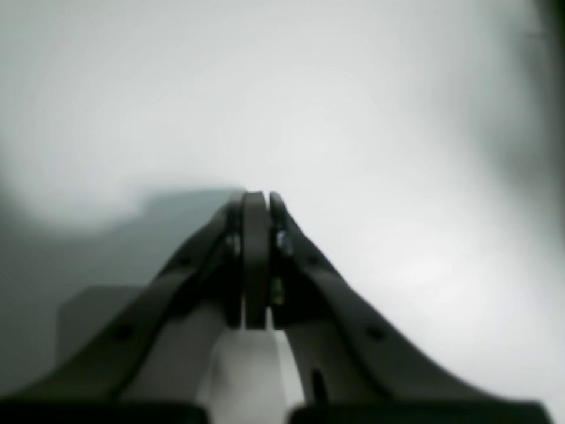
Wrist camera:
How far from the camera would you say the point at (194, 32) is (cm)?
approx. 13 cm
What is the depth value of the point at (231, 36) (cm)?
approx. 13 cm
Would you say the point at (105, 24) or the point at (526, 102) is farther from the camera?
the point at (526, 102)
